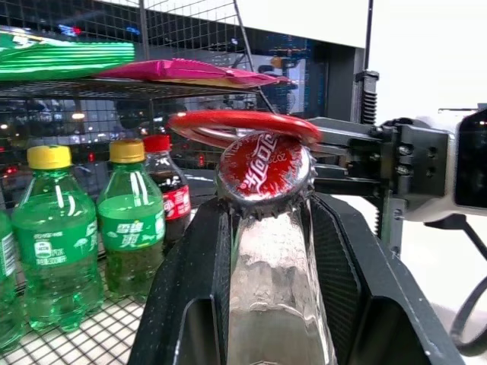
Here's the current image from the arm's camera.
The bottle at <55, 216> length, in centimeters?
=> Maybe 16.1 centimeters.
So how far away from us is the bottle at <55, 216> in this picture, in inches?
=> The camera is 9.4 inches from the bottle at <55, 216>.
